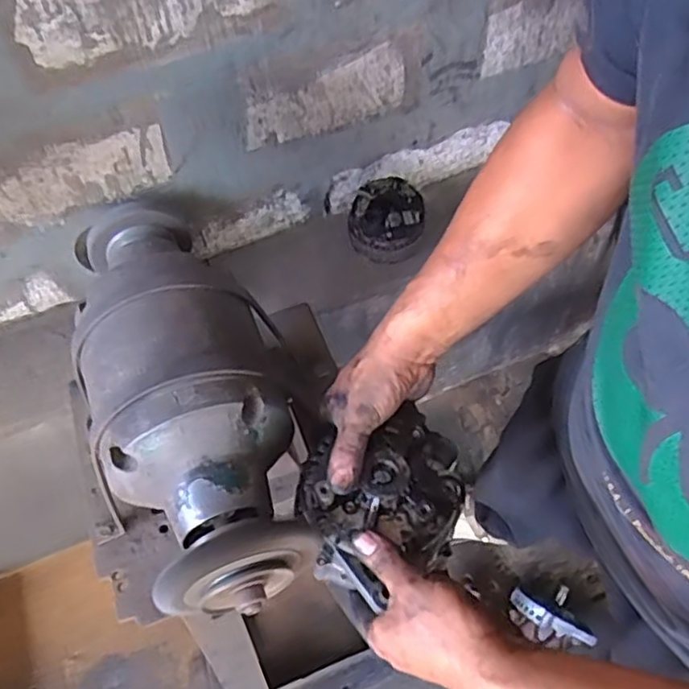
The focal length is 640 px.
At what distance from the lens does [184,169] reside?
3.298 ft

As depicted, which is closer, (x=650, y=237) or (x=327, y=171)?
(x=650, y=237)

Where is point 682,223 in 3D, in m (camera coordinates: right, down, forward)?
(0.154, -0.055, 0.292)

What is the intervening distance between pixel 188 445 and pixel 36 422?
68.3 centimetres

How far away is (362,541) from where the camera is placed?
1.593ft

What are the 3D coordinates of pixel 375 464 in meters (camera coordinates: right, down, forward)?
(0.025, 0.098, 0.522)

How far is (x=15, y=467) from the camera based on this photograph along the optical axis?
1124 mm

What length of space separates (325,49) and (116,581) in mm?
764

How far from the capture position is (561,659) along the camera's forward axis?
1.325 feet

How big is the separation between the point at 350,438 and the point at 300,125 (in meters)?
0.680

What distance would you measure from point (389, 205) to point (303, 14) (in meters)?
0.341

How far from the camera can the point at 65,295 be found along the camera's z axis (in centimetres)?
110.8

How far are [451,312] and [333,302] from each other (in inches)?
24.23

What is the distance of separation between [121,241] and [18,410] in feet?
1.726

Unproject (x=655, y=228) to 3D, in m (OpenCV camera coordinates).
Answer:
(0.147, -0.054, 0.302)

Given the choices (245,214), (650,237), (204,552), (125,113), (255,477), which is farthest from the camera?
(245,214)

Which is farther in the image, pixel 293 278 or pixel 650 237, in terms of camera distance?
pixel 293 278

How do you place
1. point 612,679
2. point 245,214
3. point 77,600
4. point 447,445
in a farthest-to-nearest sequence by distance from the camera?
1. point 77,600
2. point 245,214
3. point 447,445
4. point 612,679

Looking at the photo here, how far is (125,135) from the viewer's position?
3.045ft

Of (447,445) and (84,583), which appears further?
(84,583)

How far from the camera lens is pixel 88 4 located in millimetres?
780

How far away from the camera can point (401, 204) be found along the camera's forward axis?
1115 millimetres

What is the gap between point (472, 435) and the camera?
150.7 centimetres
